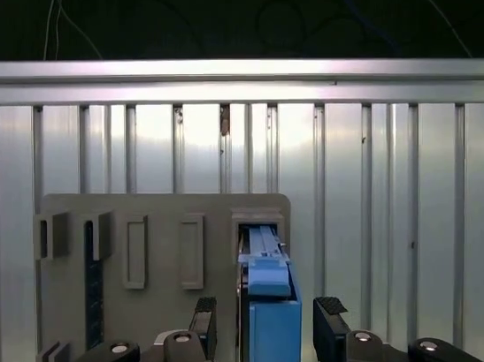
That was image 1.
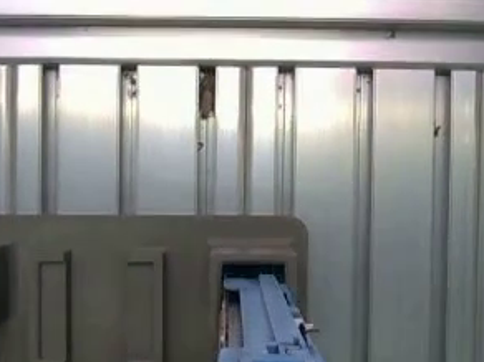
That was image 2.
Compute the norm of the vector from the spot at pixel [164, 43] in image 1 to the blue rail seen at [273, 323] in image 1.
114.9 cm
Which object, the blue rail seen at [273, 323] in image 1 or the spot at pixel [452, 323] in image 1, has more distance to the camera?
The spot at pixel [452, 323] in image 1
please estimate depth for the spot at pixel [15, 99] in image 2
33.4 cm
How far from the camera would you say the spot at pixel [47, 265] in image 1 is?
29.4 cm
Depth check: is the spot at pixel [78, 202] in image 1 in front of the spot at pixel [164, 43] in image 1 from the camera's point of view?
Yes
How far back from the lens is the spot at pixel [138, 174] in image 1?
29.8 cm
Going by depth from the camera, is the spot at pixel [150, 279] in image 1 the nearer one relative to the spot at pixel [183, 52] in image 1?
Yes
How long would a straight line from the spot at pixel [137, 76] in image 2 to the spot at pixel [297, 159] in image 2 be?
9.1 cm
